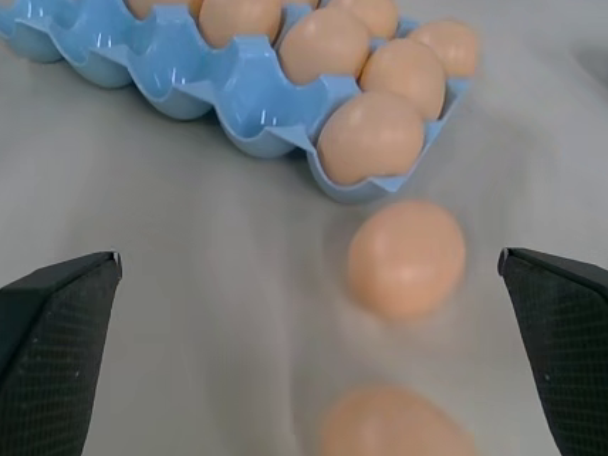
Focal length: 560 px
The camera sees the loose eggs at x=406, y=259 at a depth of 194 millimetres.
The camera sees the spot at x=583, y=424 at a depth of 78 millimetres.
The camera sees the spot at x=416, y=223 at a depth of 201 millimetres.
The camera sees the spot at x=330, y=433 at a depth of 150 millimetres.
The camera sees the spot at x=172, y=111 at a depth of 254 millimetres.
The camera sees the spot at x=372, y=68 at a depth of 266 millimetres.
